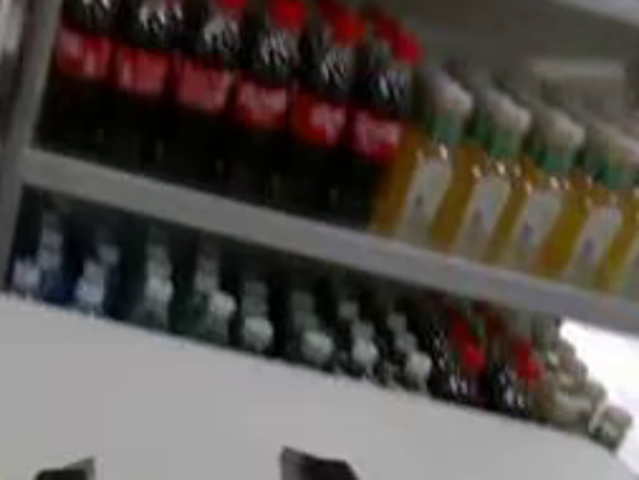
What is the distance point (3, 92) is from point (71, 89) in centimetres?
9.2

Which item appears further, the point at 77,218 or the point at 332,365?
the point at 77,218

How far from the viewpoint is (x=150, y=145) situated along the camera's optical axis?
99.2 centimetres

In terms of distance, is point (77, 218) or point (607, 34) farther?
point (607, 34)

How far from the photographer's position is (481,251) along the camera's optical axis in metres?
1.092

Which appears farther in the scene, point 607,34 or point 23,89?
point 607,34

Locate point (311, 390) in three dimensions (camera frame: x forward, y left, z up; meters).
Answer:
(0.472, 0.006, -0.085)

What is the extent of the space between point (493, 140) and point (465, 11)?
14.80 inches

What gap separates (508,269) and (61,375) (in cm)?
79.5

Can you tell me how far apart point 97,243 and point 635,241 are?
70.0cm

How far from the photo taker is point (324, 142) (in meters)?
1.013

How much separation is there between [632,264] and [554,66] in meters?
0.417

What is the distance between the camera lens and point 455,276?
1066 millimetres

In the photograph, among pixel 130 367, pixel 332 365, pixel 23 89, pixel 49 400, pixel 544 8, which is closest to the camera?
pixel 49 400

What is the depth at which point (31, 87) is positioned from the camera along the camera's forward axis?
92.2cm

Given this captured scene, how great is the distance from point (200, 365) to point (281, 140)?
588 millimetres

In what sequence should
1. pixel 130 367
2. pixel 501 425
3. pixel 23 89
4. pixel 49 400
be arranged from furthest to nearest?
pixel 23 89 → pixel 501 425 → pixel 130 367 → pixel 49 400

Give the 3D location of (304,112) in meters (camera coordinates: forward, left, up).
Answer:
(0.996, 0.022, 0.147)

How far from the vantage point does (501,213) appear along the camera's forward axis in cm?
108.0

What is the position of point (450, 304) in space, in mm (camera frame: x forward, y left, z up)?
(1283, -187, -97)

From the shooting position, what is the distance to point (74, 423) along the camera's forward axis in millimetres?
362

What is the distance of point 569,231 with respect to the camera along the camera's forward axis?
3.608ft

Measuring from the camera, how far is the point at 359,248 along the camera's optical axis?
1.034 meters
